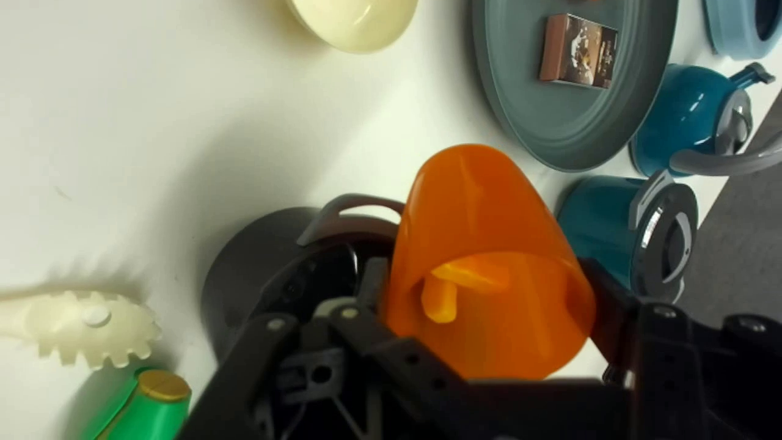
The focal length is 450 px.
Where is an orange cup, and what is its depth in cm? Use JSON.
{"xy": [490, 297], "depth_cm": 18.6}
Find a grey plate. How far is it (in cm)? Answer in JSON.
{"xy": [574, 123], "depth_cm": 39.4}
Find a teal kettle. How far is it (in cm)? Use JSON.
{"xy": [691, 138], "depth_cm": 44.2}
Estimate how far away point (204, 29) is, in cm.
22.5
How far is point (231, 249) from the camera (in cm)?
24.9
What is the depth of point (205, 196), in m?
0.24
